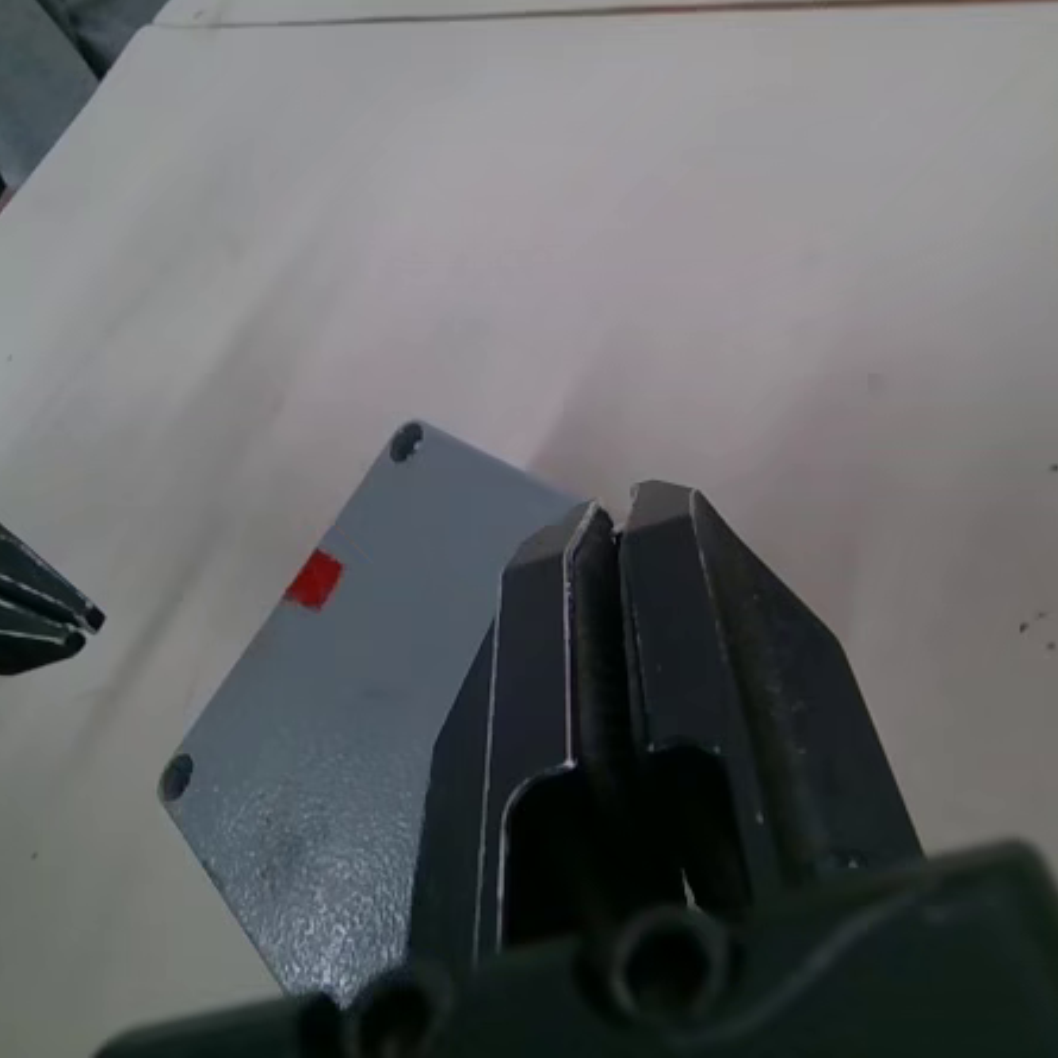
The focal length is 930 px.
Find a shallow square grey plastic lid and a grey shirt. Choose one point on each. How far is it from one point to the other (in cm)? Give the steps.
Shallow square grey plastic lid: pixel (296, 778), depth ≈ 13.2 cm
Grey shirt: pixel (5, 13), depth ≈ 78.1 cm
Gap across the image ≈ 62.4 cm
Depth gap = 78.1 − 13.2 = 64.9 cm
Total distance = √(gap across the image² + depth gap²) = √(62.4² + 64.9²) = 90.0 cm
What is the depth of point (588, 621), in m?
0.074
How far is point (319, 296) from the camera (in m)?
0.274
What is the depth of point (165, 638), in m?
0.221
